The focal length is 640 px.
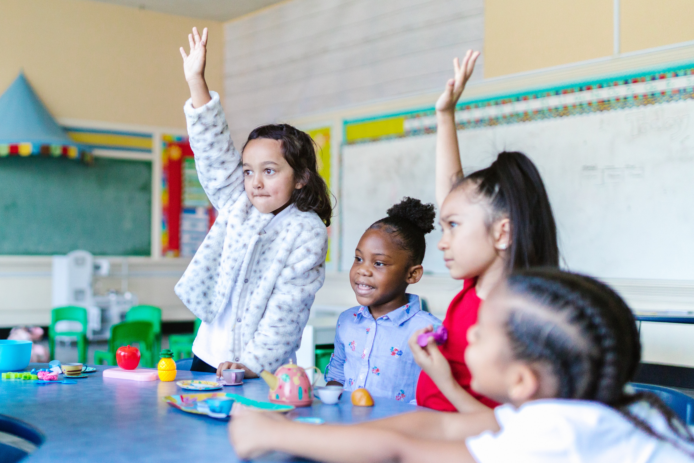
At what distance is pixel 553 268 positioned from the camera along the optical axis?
3.10 ft

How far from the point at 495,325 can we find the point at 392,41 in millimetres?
5003

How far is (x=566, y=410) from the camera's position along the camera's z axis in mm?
722

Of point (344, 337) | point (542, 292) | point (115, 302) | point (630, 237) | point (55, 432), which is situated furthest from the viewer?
point (115, 302)

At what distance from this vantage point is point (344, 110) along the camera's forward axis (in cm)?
584

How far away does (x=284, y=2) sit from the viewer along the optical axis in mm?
6605

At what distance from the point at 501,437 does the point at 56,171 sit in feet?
21.7

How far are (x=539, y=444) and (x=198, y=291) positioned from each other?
1.14m

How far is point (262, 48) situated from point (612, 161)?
4147 millimetres

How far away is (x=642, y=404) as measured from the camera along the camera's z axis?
819 mm

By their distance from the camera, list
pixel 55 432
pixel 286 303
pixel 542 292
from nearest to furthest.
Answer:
pixel 542 292 < pixel 55 432 < pixel 286 303

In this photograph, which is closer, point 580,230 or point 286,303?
point 286,303

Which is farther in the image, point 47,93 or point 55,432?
point 47,93

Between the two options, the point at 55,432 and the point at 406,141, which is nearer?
the point at 55,432

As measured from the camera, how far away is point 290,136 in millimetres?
1710

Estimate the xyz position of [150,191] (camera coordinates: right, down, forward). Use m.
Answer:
(-2.19, -0.44, 7.07)

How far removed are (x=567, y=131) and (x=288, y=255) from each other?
3.16 metres

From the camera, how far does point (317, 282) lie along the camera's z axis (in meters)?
1.68

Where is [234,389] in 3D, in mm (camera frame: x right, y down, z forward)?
(-235, 329, 1328)

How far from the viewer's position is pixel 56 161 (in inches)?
255

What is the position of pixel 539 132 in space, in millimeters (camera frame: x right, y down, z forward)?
(1337, -688, 4402)

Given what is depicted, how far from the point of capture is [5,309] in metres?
6.32

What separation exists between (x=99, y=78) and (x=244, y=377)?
6142mm
